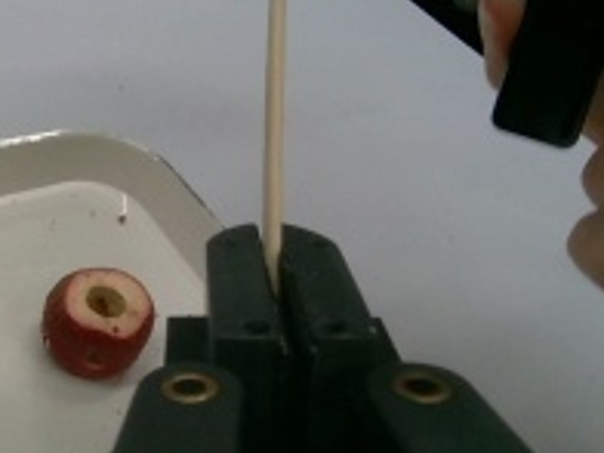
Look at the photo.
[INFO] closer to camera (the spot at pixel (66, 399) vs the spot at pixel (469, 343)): spot at pixel (66, 399)
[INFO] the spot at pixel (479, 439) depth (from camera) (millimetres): 63
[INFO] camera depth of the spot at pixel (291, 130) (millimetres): 323
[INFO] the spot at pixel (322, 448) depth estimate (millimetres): 76
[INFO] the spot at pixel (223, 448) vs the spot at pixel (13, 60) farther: spot at pixel (13, 60)
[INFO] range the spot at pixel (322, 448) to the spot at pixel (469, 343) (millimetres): 200
